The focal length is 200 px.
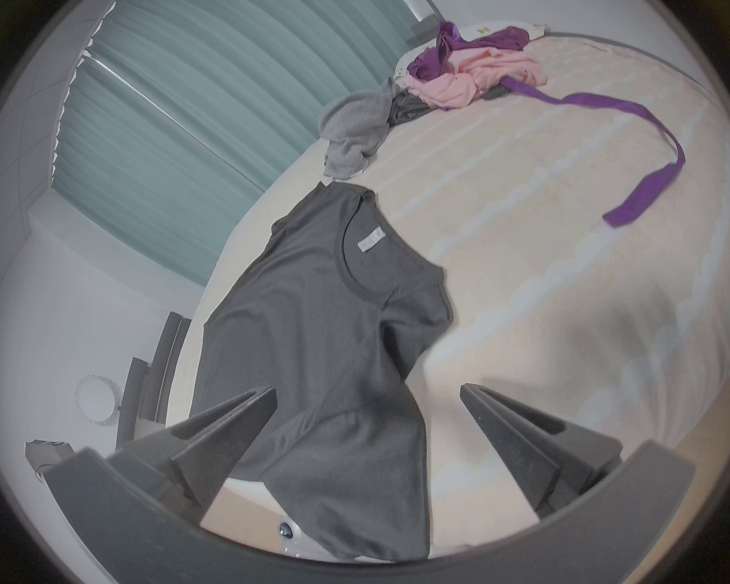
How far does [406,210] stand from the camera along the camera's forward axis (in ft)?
0.706

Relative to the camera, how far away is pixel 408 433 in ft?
0.358

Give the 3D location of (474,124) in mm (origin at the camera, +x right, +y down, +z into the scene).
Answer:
(155, -234, 213)

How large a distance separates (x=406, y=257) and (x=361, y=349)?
92 mm

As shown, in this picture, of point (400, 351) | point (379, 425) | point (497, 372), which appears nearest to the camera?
point (497, 372)

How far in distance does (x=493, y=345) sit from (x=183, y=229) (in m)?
2.455

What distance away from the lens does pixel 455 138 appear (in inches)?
8.81

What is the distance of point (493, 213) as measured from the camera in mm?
147

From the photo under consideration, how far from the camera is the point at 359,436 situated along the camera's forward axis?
12.6cm

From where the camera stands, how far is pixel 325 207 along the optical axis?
0.334 metres

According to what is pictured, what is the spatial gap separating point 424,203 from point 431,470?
0.754ft

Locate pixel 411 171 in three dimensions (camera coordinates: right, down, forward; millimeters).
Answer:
(63, -164, 248)

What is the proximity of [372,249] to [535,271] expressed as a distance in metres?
0.153

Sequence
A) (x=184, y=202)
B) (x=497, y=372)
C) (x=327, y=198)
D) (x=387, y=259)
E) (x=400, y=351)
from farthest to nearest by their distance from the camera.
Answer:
(x=184, y=202) → (x=327, y=198) → (x=387, y=259) → (x=400, y=351) → (x=497, y=372)

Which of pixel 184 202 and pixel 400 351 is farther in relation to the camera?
pixel 184 202

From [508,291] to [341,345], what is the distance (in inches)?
5.53

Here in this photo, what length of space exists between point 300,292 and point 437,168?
235 millimetres

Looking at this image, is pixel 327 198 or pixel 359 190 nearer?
pixel 359 190

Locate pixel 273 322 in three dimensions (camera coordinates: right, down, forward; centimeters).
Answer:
(-13.0, 4.3, 27.3)

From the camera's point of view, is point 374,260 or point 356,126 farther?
point 356,126

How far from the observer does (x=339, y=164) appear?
32.9 centimetres

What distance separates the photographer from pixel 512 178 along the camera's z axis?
0.147m

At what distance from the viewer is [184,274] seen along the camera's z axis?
1.976 metres
